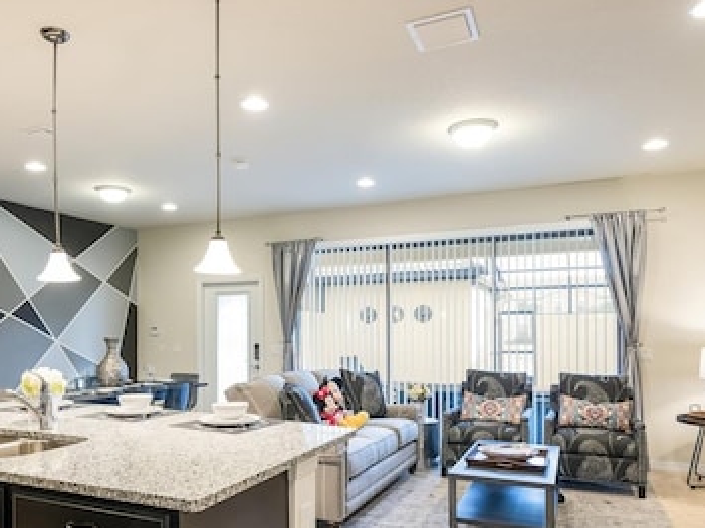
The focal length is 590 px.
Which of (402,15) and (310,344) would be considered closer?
(402,15)

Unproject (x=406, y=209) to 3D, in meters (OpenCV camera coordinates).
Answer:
(0.55, -0.55, 6.50)

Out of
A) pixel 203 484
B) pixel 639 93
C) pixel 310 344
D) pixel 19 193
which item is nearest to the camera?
pixel 203 484

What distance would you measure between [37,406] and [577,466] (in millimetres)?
4044

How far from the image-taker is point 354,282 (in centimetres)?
684

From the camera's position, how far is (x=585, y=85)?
3.64 metres

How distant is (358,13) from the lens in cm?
275

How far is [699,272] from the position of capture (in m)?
5.46

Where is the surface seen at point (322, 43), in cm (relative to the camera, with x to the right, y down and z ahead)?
(-16, -106, 300)

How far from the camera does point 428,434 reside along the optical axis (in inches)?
229

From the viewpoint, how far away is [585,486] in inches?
193

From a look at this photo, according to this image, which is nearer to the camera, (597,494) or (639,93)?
(639,93)

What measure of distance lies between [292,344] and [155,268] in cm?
231

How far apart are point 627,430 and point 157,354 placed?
5.52m

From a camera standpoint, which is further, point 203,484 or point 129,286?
point 129,286

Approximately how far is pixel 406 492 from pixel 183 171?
3319 mm

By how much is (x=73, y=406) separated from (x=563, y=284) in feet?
15.2

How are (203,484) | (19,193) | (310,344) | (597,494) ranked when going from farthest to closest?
(310,344)
(19,193)
(597,494)
(203,484)

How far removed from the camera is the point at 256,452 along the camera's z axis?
73.3 inches

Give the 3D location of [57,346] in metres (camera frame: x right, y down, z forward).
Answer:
(-3.40, 0.95, 6.43)

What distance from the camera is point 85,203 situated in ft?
20.6

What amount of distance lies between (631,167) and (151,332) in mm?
5777

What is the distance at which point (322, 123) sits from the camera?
4103 mm
